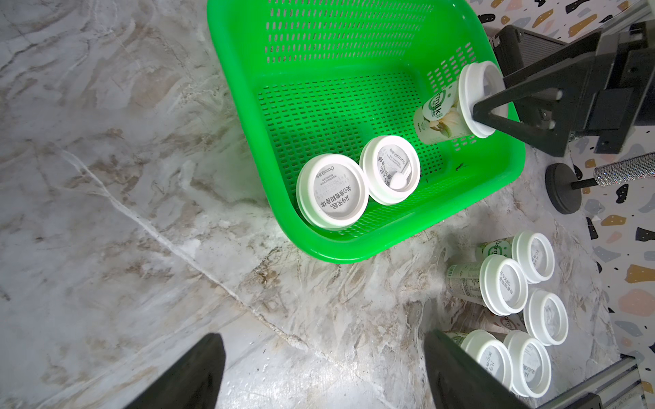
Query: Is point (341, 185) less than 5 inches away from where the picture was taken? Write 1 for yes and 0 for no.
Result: 0
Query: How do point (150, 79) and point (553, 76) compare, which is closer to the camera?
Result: Point (553, 76).
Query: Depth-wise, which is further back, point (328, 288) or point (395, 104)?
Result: Point (395, 104).
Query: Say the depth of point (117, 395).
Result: 7.6 inches.
